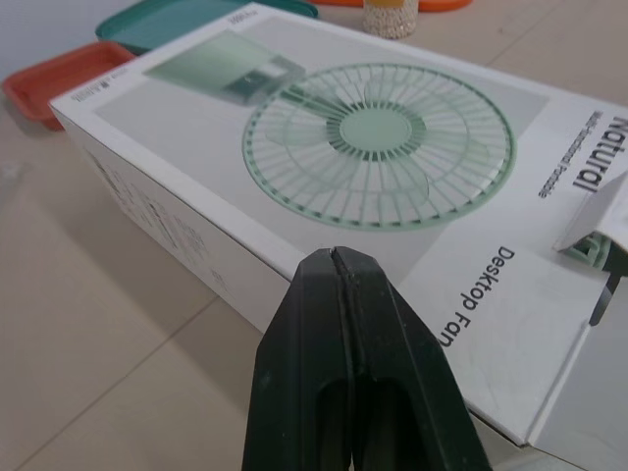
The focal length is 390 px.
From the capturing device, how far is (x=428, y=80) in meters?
0.185

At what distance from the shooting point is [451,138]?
0.157m

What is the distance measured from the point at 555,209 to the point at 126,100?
7.68 inches

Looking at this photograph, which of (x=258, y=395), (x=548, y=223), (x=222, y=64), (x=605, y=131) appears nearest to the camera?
(x=258, y=395)

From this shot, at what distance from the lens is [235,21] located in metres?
0.241

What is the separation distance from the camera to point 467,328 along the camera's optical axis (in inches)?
4.13

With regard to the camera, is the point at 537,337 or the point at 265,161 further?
the point at 265,161

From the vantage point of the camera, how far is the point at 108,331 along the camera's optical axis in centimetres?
22.4

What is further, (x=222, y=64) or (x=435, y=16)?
(x=435, y=16)

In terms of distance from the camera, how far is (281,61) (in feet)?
0.672

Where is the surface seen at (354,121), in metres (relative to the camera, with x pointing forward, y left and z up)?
(0.169, -0.018, 0.051)

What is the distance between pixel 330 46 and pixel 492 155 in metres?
0.114

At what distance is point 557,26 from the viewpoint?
1.361 ft

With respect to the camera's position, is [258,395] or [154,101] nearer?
[258,395]

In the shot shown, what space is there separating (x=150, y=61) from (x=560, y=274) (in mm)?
222

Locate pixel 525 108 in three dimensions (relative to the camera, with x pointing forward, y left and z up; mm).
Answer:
(168, -93, 57)

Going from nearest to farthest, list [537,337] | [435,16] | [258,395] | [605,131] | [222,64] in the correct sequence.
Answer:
[258,395]
[537,337]
[605,131]
[222,64]
[435,16]

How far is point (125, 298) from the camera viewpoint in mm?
237

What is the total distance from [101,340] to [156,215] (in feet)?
0.281

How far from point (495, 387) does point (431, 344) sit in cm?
4.4

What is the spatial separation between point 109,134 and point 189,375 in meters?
0.125

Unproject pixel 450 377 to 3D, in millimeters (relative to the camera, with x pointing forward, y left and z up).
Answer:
(61, -22, -22)

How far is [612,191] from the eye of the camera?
0.398 ft
